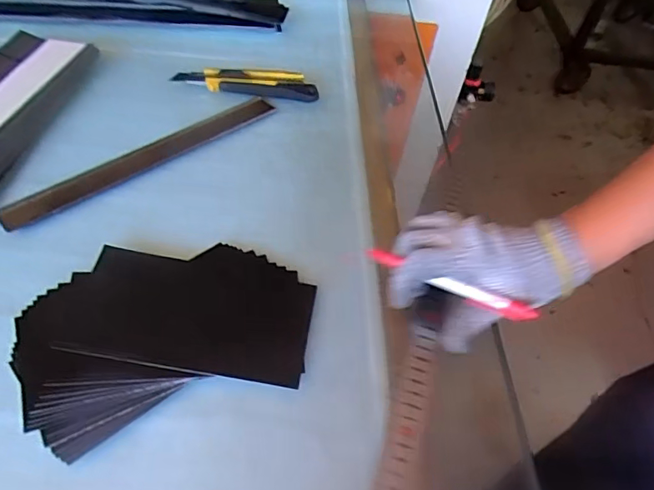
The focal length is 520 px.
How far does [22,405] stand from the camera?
353 millimetres

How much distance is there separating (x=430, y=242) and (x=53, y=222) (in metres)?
0.331

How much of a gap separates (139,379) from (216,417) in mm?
61

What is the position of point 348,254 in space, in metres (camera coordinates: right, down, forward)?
(0.018, 0.008, 0.444)

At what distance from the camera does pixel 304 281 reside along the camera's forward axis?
17.24 inches

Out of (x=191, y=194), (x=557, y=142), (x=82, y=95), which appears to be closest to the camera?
(x=191, y=194)

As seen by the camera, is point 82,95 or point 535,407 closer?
point 82,95

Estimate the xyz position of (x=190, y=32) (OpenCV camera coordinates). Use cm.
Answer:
(-18.4, -28.7, 69.9)

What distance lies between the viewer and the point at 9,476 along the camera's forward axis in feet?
1.066

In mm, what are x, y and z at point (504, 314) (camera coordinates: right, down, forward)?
(134, 53, 390)

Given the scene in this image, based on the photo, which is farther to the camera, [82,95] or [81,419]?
[82,95]

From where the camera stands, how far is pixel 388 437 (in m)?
0.358

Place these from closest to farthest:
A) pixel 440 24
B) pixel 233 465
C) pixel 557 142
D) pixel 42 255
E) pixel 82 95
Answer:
pixel 233 465 < pixel 42 255 < pixel 82 95 < pixel 440 24 < pixel 557 142

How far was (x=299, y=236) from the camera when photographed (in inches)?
18.49

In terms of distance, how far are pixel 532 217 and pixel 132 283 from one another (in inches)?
72.22

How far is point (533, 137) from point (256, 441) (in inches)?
75.80

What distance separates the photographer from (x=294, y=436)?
359 millimetres

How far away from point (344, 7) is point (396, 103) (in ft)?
0.810

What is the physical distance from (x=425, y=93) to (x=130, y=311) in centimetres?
70.0

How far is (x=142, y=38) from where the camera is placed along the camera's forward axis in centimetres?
71.1

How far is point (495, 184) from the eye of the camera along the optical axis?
1878 mm

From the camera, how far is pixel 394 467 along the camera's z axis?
34.3 centimetres

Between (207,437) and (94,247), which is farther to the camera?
(94,247)
